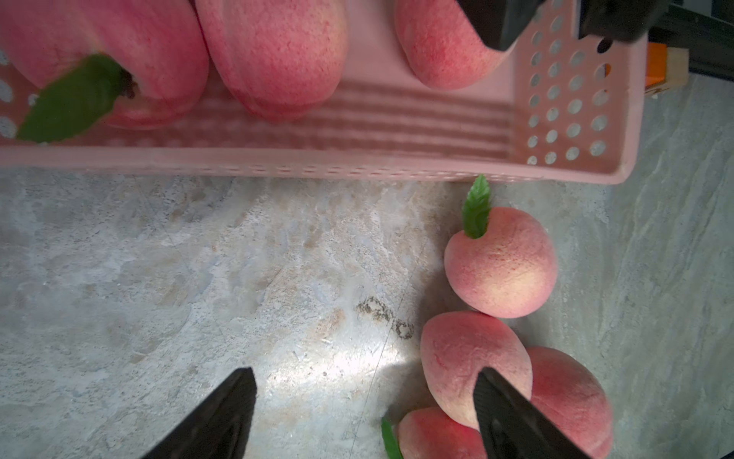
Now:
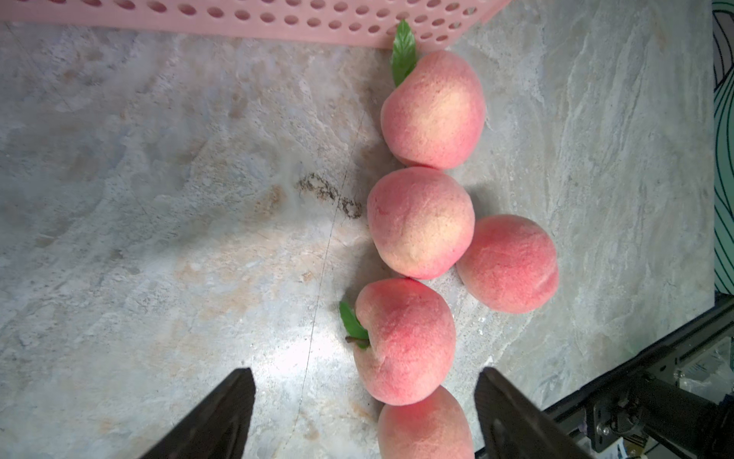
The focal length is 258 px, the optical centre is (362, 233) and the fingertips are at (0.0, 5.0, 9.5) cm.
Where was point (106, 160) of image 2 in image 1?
[196, 287]
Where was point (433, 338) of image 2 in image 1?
out of view
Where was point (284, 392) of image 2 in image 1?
out of view
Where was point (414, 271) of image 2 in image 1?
[465, 425]
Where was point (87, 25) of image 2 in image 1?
[194, 174]
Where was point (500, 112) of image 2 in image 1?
[561, 234]
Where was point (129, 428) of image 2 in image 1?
out of view
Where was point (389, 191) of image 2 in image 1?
[450, 345]
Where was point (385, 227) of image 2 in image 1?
[441, 378]
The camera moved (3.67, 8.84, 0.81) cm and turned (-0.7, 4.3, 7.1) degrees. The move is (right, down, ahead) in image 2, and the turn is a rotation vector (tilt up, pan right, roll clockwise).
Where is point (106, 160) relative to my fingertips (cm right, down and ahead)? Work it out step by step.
In image 1: (196, 287)
Lens distortion: small
Corrected for the turn = (196, 287) rotated by (0.7, -4.3, -7.1) degrees = (176, 309)
Disparity in y = 309 - 160 = 149 px
Pixels from centre = 309 - 233 = 76 px
Depth = (focal length · move down - pixels from centre · move ahead) / disparity = (258 · 8.84 - 76 · 0.81) / 149 = (2280.72 - 61.56) / 149 = 2219.16 / 149 = 14.9 cm
Right of the camera ≈ -14.9 cm
Down from the camera ≈ -4.0 cm
Offset = (right, down, depth) - fingertips = (-14.9, -4.0, 14.9) - (0.0, 5.0, 9.5) = (-14.9, -9.0, 5.4) cm
If I closed now, would that point be between the fingertips? no
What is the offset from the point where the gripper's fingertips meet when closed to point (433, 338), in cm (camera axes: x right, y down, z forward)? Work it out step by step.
In image 1: out of view, so can't triangulate
Depth by eye ≈ 16.1 cm
Right of the camera ≈ 4.4 cm
Down from the camera ≈ 6.2 cm
Offset = (right, down, depth) - fingertips = (4.4, 6.2, 16.1) - (0.0, 5.0, 9.5) = (4.4, 1.2, 6.6) cm
If I closed now, would that point be between the fingertips? no
